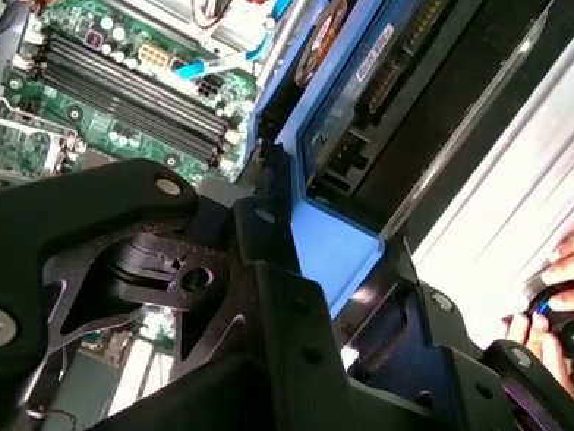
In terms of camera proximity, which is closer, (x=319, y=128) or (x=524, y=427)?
(x=524, y=427)

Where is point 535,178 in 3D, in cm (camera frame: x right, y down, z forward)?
(19.2, -2.9, 44.8)

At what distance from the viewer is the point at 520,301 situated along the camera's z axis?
1.634 feet

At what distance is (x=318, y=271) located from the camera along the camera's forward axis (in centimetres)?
14.1

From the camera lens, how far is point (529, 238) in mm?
471

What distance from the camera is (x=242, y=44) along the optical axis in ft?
1.311

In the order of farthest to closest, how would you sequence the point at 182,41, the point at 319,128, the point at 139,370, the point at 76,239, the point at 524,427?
the point at 139,370 > the point at 182,41 > the point at 319,128 > the point at 524,427 > the point at 76,239

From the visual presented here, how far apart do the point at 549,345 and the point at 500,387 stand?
40.2 cm

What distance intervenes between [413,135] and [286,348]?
0.073 metres

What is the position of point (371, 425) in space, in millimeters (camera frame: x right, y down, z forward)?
(12, 31, 83)

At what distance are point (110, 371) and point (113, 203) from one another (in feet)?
1.311

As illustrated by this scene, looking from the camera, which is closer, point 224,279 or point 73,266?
point 73,266

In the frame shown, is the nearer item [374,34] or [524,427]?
[524,427]

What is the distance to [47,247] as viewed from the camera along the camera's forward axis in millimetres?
81

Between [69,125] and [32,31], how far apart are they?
0.070 metres

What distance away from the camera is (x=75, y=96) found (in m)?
0.402

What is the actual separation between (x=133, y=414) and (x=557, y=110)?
42.7 cm

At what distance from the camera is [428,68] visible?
0.425ft

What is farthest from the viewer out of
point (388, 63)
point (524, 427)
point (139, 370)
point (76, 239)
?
point (139, 370)

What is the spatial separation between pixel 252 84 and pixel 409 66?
0.284 m

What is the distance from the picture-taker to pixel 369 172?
140 mm

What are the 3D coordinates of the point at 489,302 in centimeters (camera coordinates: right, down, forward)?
(17.7, 7.6, 50.0)

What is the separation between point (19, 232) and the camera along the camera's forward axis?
0.081 m
